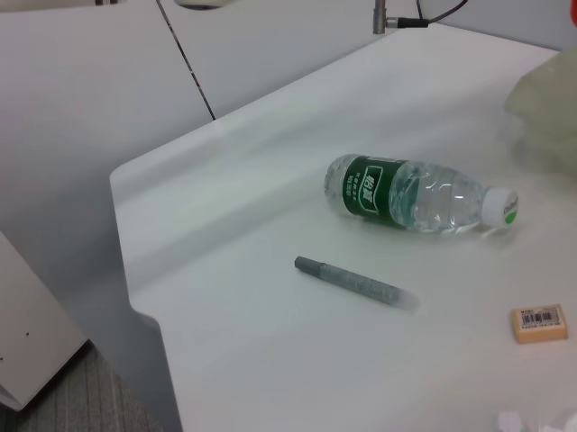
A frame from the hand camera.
Say which is nearer to the lens: the eraser near (x=540, y=322) or the bottle near (x=415, y=193). -> The eraser.
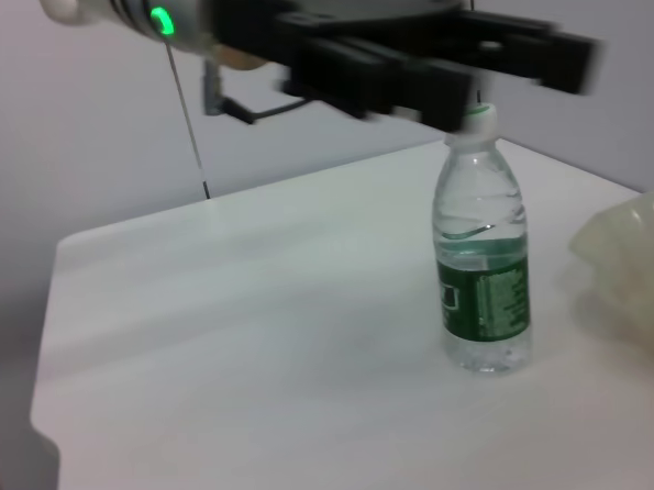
Say which is nearer to the lens: the fruit plate near (x=632, y=264) or point (x=536, y=253). -> The fruit plate near (x=632, y=264).
